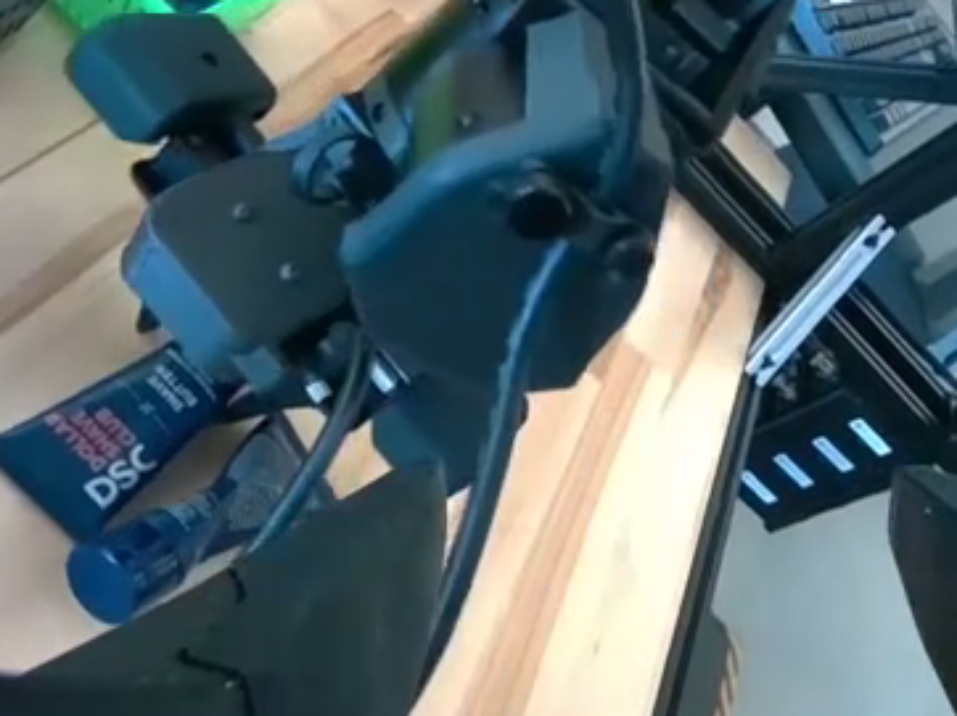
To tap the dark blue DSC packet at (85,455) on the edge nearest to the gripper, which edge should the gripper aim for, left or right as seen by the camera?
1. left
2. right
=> 2
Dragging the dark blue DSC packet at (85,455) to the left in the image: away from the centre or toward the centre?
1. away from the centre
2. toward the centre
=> 1
